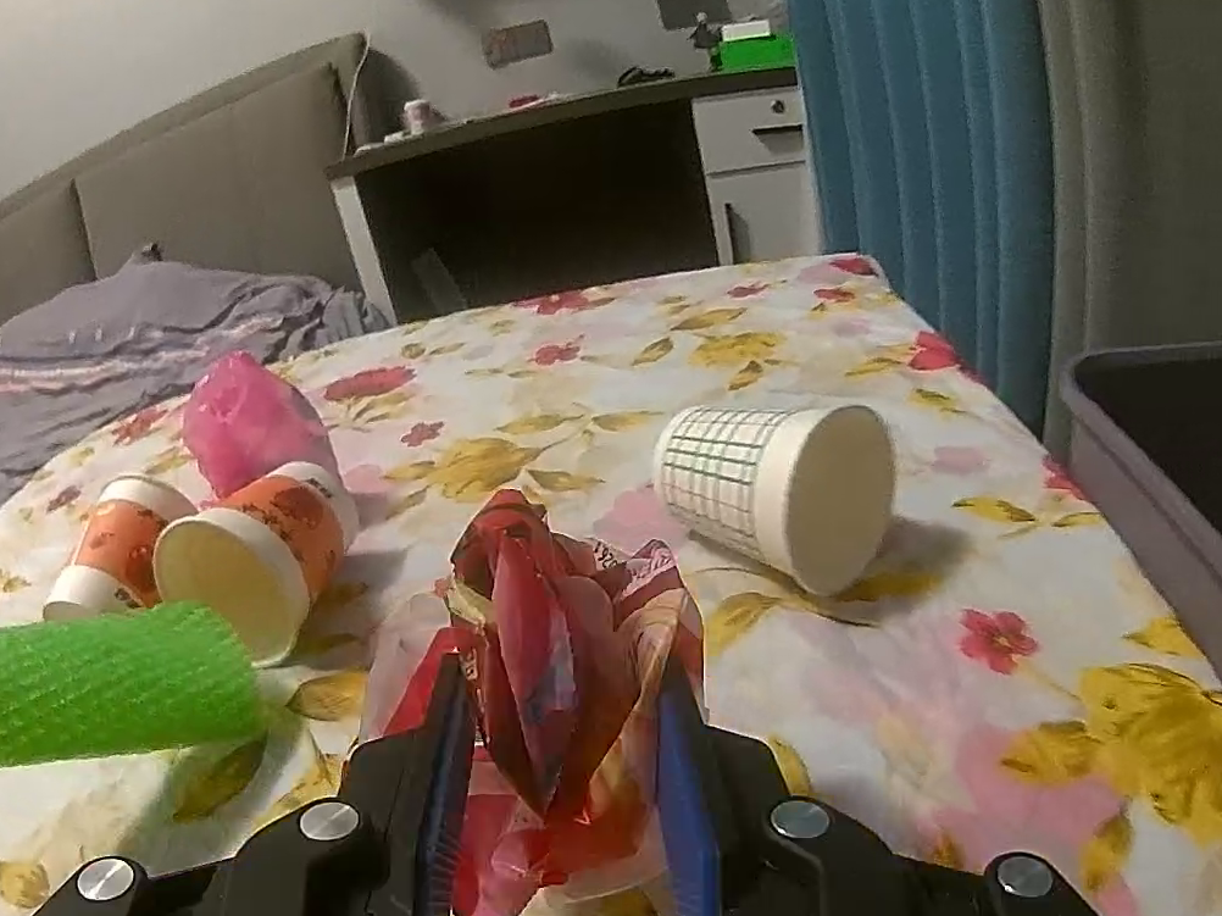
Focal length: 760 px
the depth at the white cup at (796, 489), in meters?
0.236 m.
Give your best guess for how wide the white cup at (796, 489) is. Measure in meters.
Roughly 0.055 m.
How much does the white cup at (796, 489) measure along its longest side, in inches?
It's 3.5 in long.
